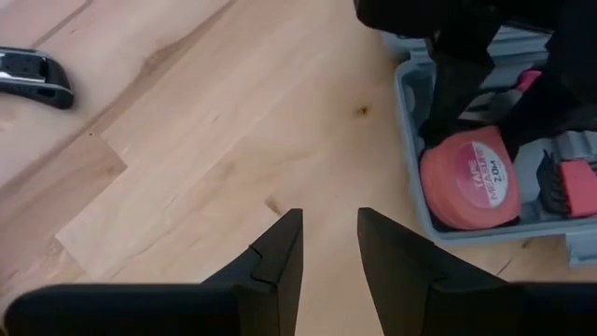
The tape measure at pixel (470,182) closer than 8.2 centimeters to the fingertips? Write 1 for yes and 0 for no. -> 0
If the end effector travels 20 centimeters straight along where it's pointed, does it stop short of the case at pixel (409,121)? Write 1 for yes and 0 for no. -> 0
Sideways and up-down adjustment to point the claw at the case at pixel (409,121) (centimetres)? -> right by 6, up by 2
